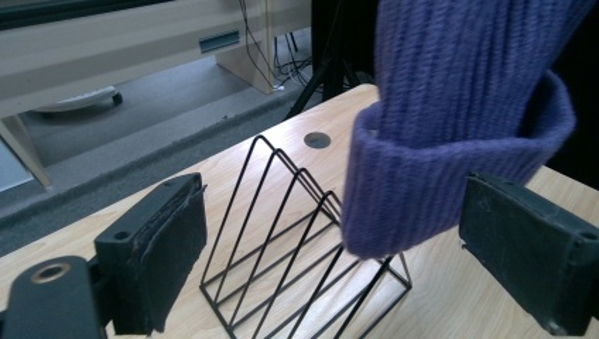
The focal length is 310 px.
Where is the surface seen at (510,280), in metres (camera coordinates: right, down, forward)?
(0.052, 0.027, 0.075)

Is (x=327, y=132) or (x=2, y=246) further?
(x=2, y=246)

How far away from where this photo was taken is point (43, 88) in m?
1.07

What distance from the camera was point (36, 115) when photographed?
5.202ft

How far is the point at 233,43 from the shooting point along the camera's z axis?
5.100 ft

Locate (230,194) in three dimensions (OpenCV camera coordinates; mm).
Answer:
(-104, 37, 462)

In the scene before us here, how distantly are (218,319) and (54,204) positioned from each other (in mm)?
1216

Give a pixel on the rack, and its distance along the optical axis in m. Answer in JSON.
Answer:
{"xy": [304, 260], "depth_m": 0.384}

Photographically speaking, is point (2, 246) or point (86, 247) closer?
point (86, 247)

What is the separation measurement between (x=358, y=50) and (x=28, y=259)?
1624 millimetres

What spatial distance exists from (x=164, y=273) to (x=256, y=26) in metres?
1.72

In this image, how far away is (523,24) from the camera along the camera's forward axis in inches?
4.78

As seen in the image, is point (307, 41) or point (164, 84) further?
point (307, 41)

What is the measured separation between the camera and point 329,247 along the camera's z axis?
0.40 metres

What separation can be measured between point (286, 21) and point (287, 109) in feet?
1.60

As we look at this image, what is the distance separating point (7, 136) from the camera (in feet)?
3.48

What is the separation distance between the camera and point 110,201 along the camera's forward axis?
3.936 ft

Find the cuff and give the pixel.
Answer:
[438,191]

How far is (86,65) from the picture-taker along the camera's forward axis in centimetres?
113.9
